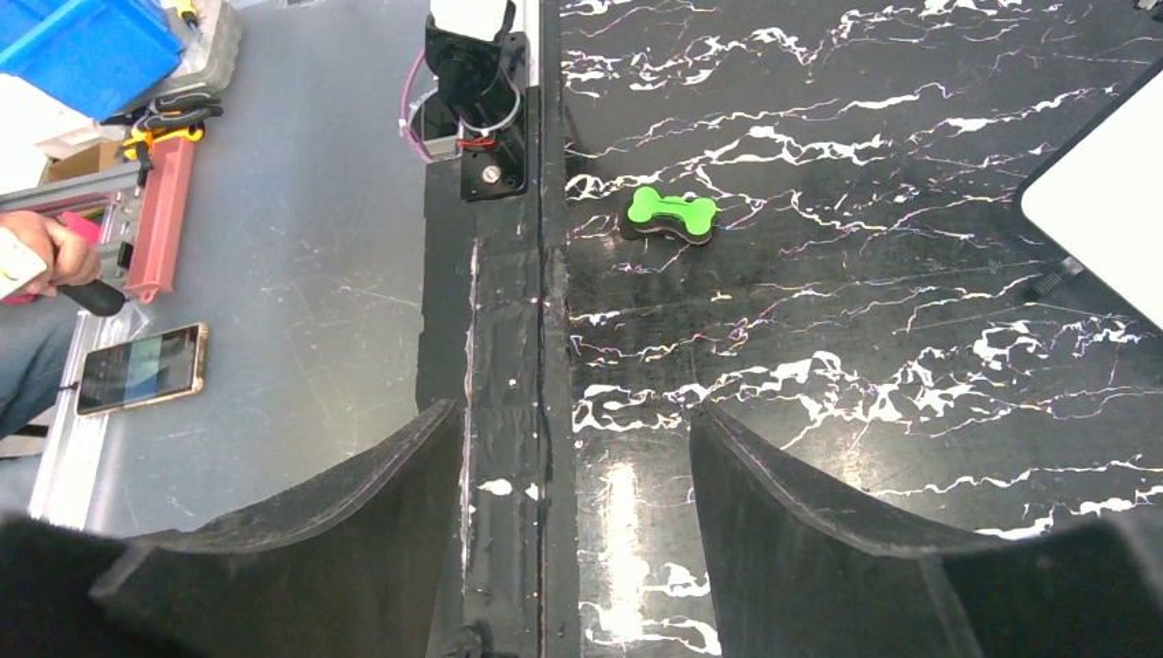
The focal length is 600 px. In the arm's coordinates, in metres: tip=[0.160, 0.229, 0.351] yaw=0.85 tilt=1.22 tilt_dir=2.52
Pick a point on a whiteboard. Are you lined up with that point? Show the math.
Whiteboard: pixel (1092, 202)
Spot straight below the gripper: (684, 497)
Offset right in the image ≈ 0.289 m
Offset up in the image ≈ 0.175 m
Image right, in the arm's axes = (cos(yaw), sin(yaw)) = (cos(0.85), sin(0.85)) = (0.660, 0.751)
Image up, in the arm's axes = (-sin(yaw), cos(yaw)) = (-0.751, 0.660)
Move = offset right * image right + offset up * image up = 0.289 * (0.660, 0.751) + 0.175 * (-0.751, 0.660) = (0.059, 0.333) m
Target = tip + move = (0.160, 0.229) + (0.059, 0.333) = (0.219, 0.562) m
Length of the move = sqrt(0.059^2 + 0.333^2) = 0.338 m
Lined up (within 0.02 m)? 0.338 >= 0.02, so no
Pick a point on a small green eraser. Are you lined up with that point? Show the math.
Small green eraser: pixel (660, 213)
Spot straight below the gripper: (684, 497)
Offset right in the image ≈ -0.001 m
Offset up in the image ≈ 0.233 m
Image right, in the arm's axes = (cos(yaw), sin(yaw)) = (cos(0.85), sin(0.85)) = (0.660, 0.751)
Image up, in the arm's axes = (-sin(yaw), cos(yaw)) = (-0.751, 0.660)
Move = offset right * image right + offset up * image up = -0.001 * (0.660, 0.751) + 0.233 * (-0.751, 0.660) = (-0.176, 0.153) m
Target = tip + move = (0.160, 0.229) + (-0.176, 0.153) = (-0.016, 0.382) m
Length of the move = sqrt((-0.176)^2 + 0.153^2) = 0.233 m
Lined up (within 0.02 m)? 0.233 >= 0.02, so no
